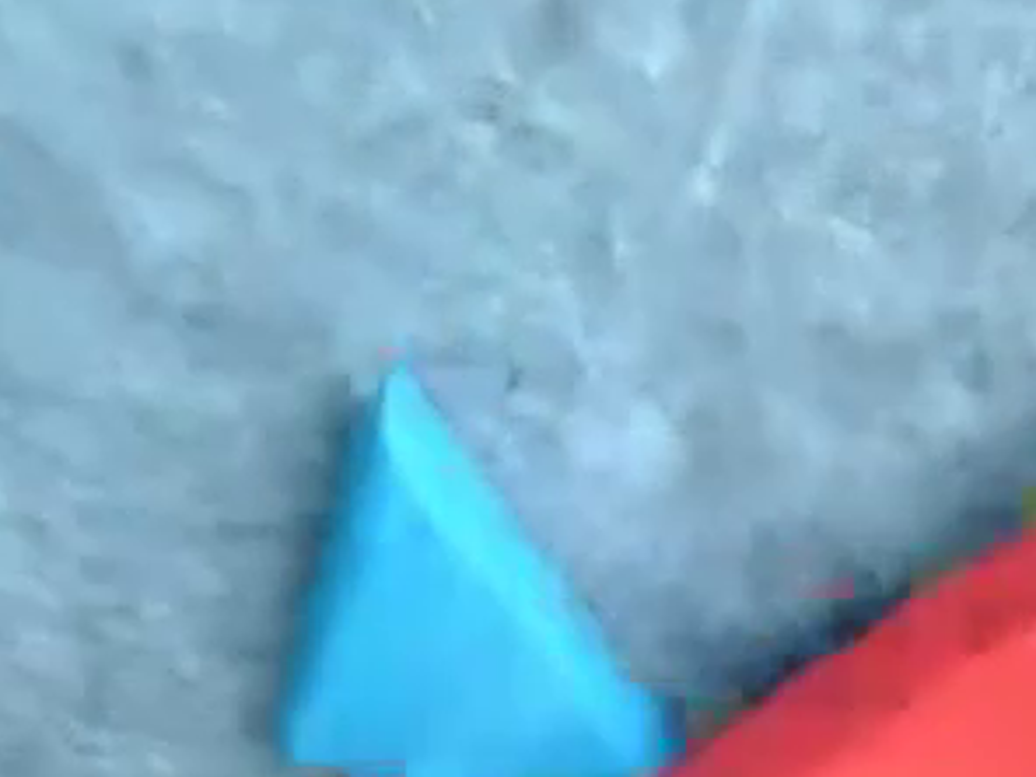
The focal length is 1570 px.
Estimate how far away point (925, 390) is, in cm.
11.1
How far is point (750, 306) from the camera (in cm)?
10.6
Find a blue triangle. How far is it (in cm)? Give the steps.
Pixel: (449, 666)
Edge pixels: (286, 752), (543, 558)
Apparent size = √((543 - 286)² + (752 - 558)²) = 322 px
Actual size ≈ 2.5 cm
Distance = focal length · actual size / apparent size = 1570 · 2.5 / 322 = 12.2 cm
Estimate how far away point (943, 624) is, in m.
0.109
